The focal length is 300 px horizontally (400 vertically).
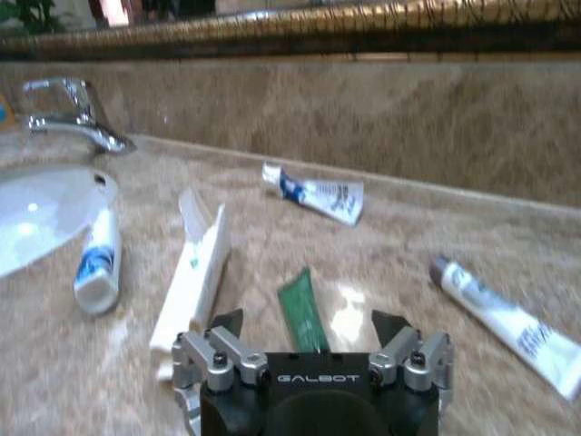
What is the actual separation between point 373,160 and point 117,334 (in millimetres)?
354

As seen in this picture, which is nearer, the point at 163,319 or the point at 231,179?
the point at 163,319

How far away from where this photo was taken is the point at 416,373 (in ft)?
0.395

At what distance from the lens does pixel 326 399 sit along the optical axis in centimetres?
11.3

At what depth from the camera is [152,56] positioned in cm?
56.5

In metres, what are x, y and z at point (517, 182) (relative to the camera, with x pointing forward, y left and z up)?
(0.347, -0.269, 0.037)

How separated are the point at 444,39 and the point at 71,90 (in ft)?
2.197

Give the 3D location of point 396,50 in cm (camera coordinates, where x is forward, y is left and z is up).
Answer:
(36.1, -12.8, 16.0)

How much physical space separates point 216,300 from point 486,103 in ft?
1.126

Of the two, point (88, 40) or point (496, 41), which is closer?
point (496, 41)

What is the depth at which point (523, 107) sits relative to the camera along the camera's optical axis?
1.055ft

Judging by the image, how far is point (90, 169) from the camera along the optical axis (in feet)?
2.068

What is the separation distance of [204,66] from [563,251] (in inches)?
20.94

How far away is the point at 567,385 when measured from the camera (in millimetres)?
204

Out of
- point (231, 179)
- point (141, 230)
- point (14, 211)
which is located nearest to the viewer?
point (141, 230)

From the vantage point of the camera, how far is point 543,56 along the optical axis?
29.8 centimetres

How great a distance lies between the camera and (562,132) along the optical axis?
0.313 m

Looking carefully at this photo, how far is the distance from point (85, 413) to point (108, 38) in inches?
22.20

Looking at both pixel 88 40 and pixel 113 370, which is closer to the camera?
pixel 113 370

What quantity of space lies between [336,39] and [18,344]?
42.8cm

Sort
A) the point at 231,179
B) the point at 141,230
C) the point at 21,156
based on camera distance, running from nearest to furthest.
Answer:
the point at 141,230, the point at 231,179, the point at 21,156

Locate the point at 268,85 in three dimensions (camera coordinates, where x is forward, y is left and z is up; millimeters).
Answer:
(474, 38, 166)

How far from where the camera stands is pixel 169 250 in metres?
0.368
